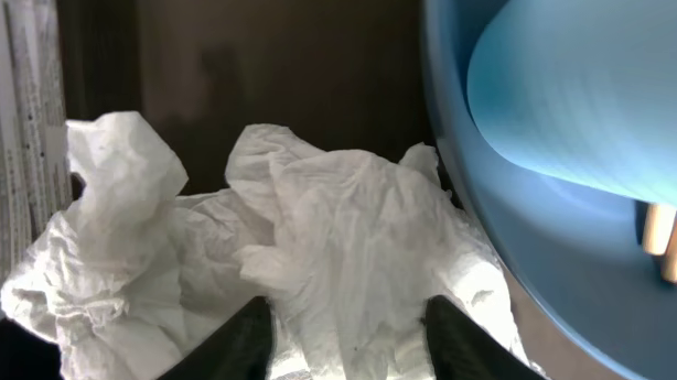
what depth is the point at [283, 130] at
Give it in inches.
4.5 inches
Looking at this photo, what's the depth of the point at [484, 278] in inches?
4.0 inches
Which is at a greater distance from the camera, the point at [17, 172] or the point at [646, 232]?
the point at [646, 232]
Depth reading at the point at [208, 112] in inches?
4.6 inches
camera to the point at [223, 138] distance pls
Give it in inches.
4.6 inches
